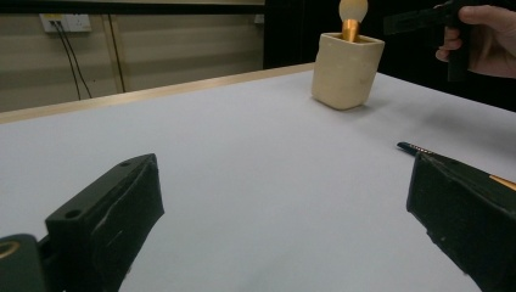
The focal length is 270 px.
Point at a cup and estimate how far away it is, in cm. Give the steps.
Location: (348, 60)
Edges: (339, 108), (352, 42)
Span in pixels = √((352 - 339)² + (108 - 42)²) = 67 px
Actual span ≈ 10.1 cm
Distance = focal length × actual span / span in pixels = 270 × 10.1 / 67 = 40.7 cm
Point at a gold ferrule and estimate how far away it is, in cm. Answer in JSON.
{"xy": [349, 24], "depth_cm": 43.5}
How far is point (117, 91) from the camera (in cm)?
139.5
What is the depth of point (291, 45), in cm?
145.8
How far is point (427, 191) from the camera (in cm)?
8.1
